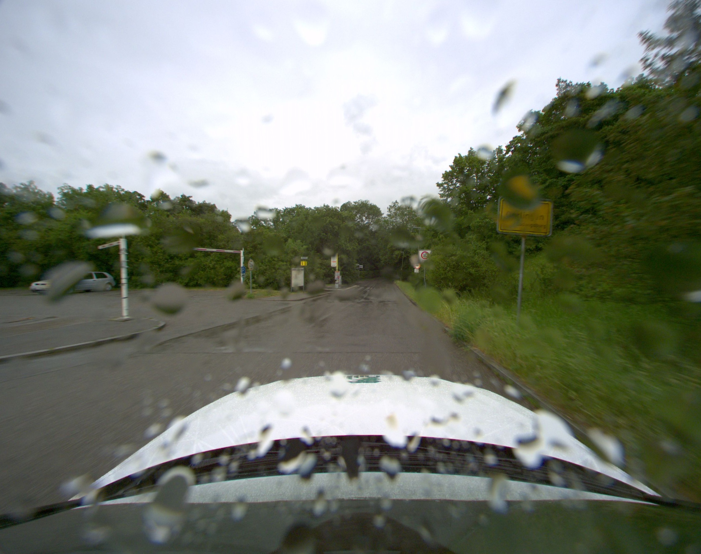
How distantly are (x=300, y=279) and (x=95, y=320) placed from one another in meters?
14.9

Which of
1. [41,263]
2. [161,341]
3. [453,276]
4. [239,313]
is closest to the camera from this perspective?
[161,341]

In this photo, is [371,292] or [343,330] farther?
[371,292]

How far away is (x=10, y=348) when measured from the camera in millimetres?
4882

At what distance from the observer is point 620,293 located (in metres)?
4.31

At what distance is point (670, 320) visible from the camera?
508 cm

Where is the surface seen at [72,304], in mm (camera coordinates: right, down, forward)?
(-12131, 1253, 11260)

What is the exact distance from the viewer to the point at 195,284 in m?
21.5

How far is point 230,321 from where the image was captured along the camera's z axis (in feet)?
28.8

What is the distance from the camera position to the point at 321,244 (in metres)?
48.7

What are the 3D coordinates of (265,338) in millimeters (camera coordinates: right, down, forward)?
(-2197, 1510, 6395)

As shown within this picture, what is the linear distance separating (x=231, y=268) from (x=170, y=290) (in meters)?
4.82

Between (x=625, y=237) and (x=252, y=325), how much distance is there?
330 inches

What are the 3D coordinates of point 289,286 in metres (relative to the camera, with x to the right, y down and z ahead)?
(-5.68, 0.92, 22.69)

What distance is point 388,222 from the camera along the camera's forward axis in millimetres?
57805

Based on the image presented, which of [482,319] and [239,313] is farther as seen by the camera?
[239,313]

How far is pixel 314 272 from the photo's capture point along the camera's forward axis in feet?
85.6

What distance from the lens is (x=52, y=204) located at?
894 inches

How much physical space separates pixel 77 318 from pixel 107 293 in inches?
442

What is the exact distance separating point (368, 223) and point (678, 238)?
74.6m

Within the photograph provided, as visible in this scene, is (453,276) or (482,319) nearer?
(482,319)

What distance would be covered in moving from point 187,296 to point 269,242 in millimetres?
9842

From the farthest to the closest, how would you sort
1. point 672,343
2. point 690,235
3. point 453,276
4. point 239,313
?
1. point 453,276
2. point 239,313
3. point 672,343
4. point 690,235
